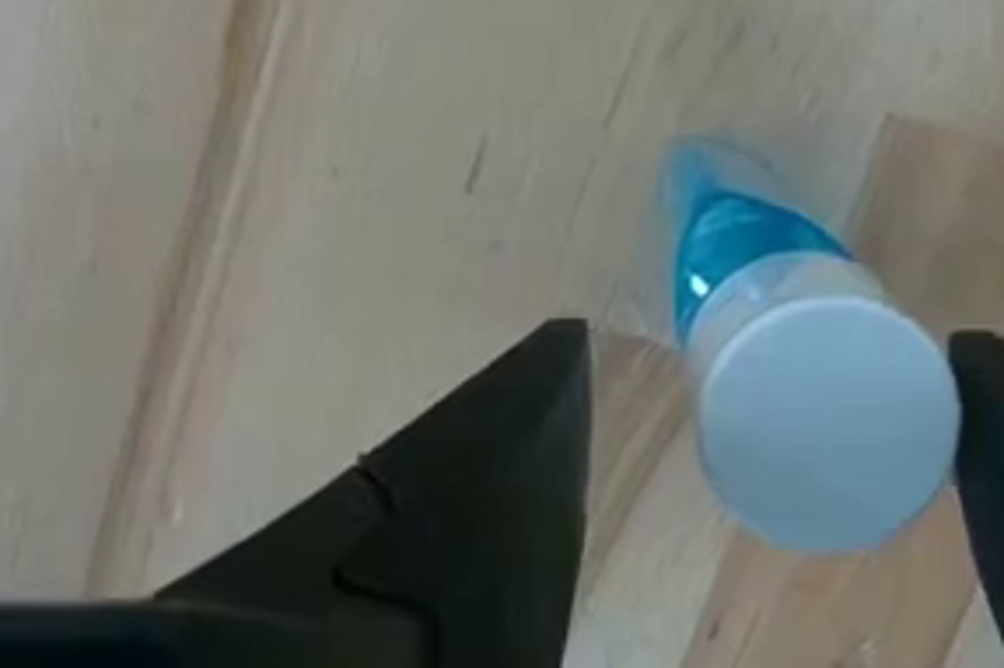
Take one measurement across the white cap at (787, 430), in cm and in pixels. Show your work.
Physical size ≈ 2.0 cm
Edge pixels: (722, 496), (902, 316)
Size in the image = √((902 − 722)² + (496 − 316)²) = 255 px
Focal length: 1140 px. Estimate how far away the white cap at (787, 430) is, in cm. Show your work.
Distance from the camera = focal length × physical size / size in the image = 1140 × 2.0 / 255 = 8.9 cm
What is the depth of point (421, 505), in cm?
6.9
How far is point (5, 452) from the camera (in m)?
0.183
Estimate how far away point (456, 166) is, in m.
0.178
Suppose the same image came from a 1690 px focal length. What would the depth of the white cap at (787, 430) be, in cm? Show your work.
Distance from the camera = focal length × physical size / size in the image = 1690 × 2.0 / 255 = 13.3 cm
